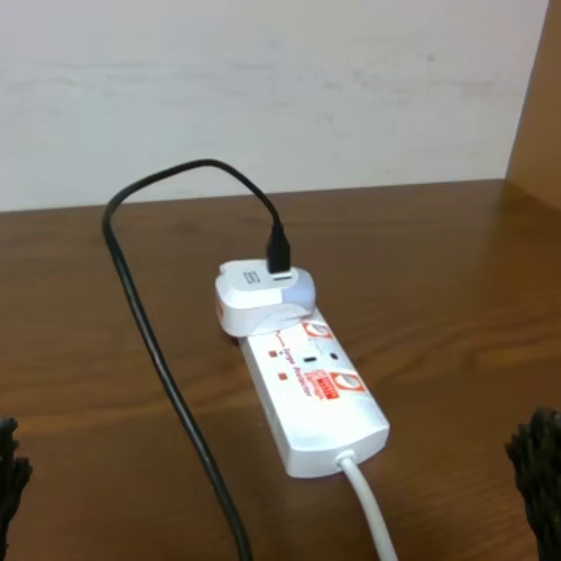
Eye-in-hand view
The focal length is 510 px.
Question: Check whether the end effector's approach axis comes within 4 cm of the white adapter near column 262, row 298. (yes/no)
Answer: No

Question: Would the gripper still be short of the white adapter near column 262, row 298 after advancing 15 cm in the direction it points? (yes/no)
Answer: Yes

